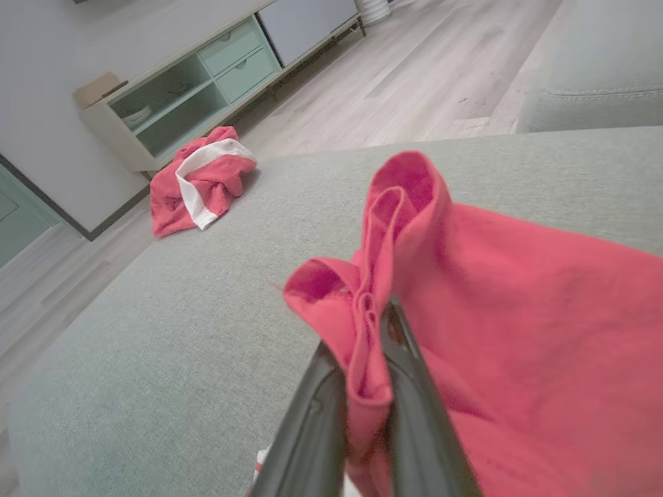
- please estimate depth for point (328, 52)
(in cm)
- 286.1 centimeters from the camera.
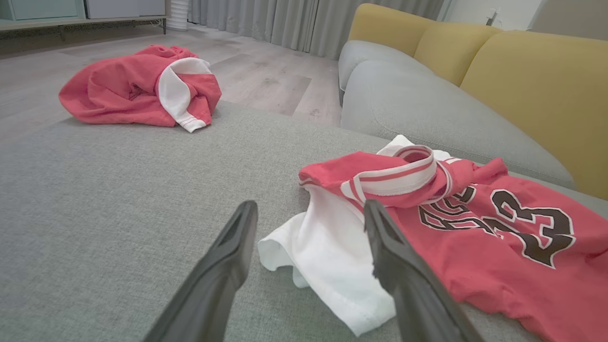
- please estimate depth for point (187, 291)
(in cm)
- 6.5 centimeters from the camera.
